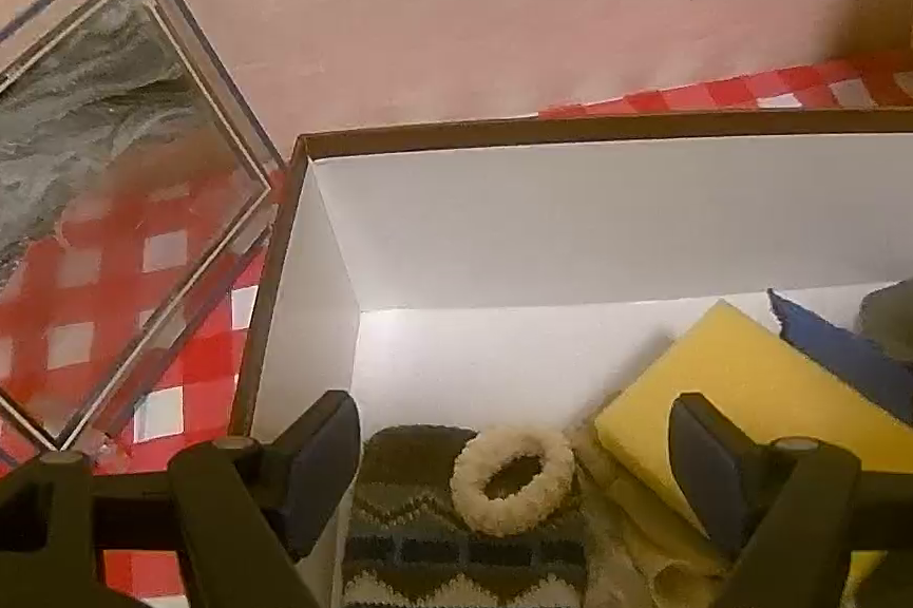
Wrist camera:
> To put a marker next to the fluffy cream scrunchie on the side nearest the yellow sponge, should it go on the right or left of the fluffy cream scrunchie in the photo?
Right
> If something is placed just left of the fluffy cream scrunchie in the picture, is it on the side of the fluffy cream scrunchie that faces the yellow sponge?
No
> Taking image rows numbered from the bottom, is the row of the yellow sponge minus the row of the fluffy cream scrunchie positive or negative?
Positive
